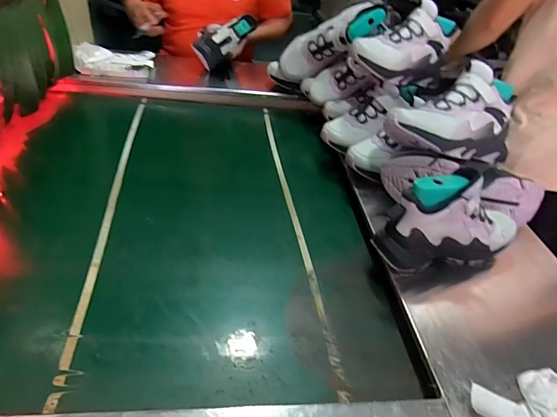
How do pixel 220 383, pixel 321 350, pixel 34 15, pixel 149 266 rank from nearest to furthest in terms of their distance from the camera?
pixel 220 383, pixel 321 350, pixel 149 266, pixel 34 15

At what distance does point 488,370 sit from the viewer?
0.452m

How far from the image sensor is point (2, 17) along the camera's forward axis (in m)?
0.626

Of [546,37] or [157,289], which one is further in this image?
[546,37]

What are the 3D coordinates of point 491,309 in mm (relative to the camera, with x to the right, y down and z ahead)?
(290, 139, 525)

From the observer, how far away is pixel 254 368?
44.9 centimetres

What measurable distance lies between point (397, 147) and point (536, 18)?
0.370 meters

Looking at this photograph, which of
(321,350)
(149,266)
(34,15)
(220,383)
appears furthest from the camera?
(34,15)

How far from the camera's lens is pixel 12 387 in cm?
41.7

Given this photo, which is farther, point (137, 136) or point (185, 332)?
point (137, 136)

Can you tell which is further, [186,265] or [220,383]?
[186,265]

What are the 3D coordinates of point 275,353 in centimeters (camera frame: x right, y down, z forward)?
(-0.4, 17.7, 46.6)

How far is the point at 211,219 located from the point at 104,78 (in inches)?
22.66

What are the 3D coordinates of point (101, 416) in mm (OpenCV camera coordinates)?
(-166, 196, 357)

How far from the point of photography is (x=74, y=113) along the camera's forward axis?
0.923 metres

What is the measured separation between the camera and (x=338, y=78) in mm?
867

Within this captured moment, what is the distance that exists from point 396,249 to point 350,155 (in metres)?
0.238

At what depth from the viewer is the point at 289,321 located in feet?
1.650

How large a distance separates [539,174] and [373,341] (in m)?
0.665

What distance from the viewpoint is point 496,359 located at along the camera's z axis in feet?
1.536

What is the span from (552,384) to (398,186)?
0.339 meters

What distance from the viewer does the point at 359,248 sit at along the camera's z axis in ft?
2.080

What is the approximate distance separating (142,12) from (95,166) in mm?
458
